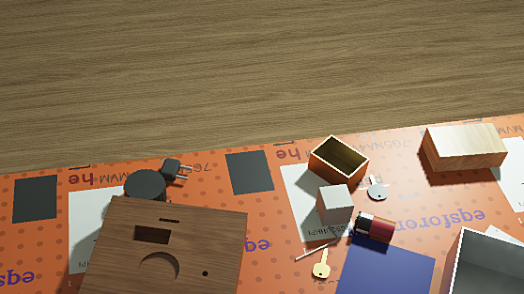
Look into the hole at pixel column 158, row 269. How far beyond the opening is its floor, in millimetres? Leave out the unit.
5
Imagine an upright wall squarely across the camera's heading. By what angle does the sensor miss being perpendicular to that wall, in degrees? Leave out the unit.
43
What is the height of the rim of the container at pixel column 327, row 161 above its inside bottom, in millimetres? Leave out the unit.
32
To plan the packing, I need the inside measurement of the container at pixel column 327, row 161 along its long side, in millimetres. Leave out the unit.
63
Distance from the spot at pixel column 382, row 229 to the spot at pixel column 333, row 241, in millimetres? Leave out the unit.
64
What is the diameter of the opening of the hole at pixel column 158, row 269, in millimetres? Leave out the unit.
49
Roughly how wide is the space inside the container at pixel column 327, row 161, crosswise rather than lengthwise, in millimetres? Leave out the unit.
44
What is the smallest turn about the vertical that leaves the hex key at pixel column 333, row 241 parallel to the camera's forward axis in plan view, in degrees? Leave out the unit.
57
